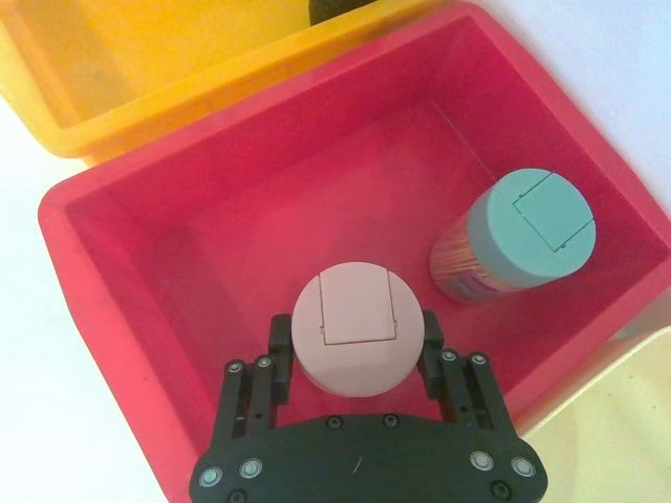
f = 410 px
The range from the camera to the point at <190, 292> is 8.9 inches.
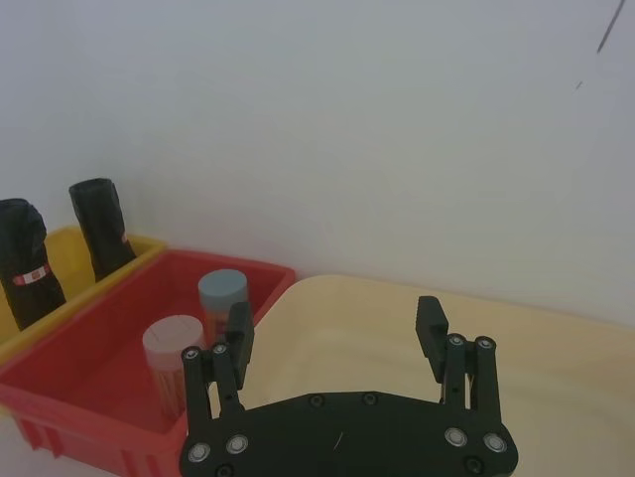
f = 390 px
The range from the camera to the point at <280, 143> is 16.1 inches.
